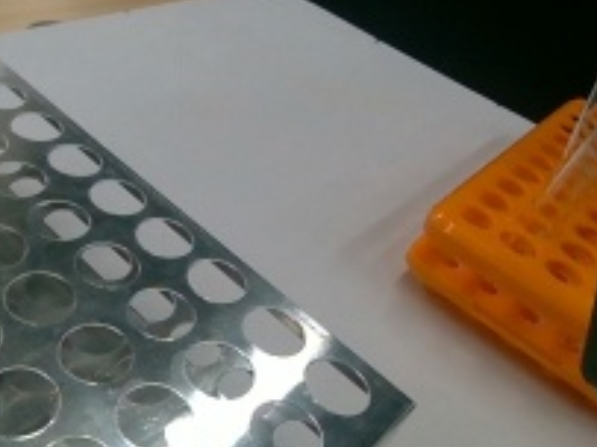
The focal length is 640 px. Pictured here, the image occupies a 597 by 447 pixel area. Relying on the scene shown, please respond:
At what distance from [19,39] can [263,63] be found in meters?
0.181

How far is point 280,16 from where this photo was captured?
579 millimetres

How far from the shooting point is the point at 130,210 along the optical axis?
20.7 centimetres

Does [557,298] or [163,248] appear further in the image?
[557,298]

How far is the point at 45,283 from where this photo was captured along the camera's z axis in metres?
0.167

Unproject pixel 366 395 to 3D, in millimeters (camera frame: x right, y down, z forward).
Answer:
(19, 51, 190)

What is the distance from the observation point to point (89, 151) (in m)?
0.221

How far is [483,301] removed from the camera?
31.4cm

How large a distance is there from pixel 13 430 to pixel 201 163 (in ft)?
0.817

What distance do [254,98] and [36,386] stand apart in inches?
13.07

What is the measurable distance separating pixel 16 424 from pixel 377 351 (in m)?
0.190

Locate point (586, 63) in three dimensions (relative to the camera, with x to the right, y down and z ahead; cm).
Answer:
(43.0, -24.2, 104.9)

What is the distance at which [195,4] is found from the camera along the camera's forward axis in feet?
1.799

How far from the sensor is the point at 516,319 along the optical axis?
30.9 centimetres

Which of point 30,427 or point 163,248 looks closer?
point 30,427

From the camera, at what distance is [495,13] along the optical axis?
1120mm

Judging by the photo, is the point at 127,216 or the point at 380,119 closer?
the point at 127,216

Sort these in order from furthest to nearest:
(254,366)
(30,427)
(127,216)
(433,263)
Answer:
1. (433,263)
2. (127,216)
3. (254,366)
4. (30,427)

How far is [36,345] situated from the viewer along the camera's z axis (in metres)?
0.151

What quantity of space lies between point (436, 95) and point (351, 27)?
0.386 feet

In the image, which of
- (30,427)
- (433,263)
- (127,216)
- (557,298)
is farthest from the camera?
(433,263)

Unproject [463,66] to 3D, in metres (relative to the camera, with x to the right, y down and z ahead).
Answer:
(0.282, -0.275, 1.179)

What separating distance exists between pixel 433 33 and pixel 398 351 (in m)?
1.003
